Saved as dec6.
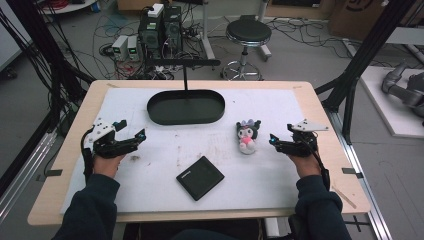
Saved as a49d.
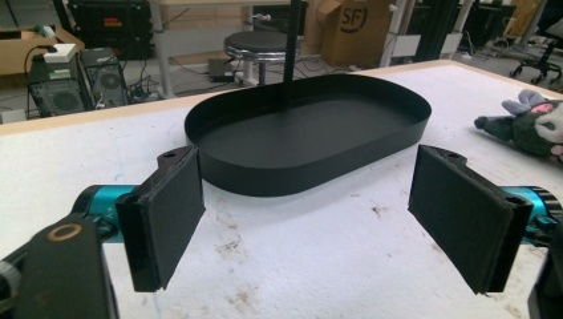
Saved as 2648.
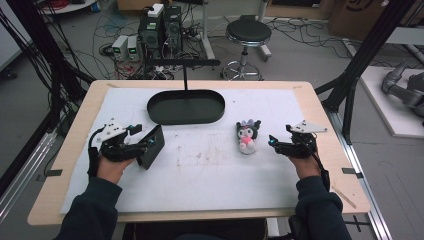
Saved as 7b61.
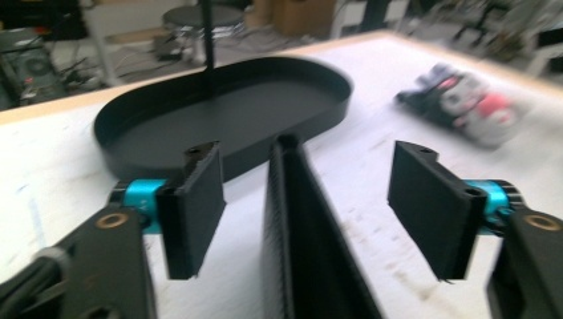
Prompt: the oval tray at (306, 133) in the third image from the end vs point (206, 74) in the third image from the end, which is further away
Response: point (206, 74) in the third image from the end

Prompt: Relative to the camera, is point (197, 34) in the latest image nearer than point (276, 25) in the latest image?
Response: yes

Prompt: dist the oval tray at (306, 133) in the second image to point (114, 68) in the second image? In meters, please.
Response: 1.391

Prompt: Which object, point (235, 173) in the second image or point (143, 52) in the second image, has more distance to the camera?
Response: point (143, 52) in the second image

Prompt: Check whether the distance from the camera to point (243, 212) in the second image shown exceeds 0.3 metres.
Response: no

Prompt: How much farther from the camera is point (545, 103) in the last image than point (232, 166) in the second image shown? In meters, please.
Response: 0.208

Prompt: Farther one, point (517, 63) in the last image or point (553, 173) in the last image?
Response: point (517, 63) in the last image

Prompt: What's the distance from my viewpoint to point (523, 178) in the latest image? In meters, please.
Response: 0.289

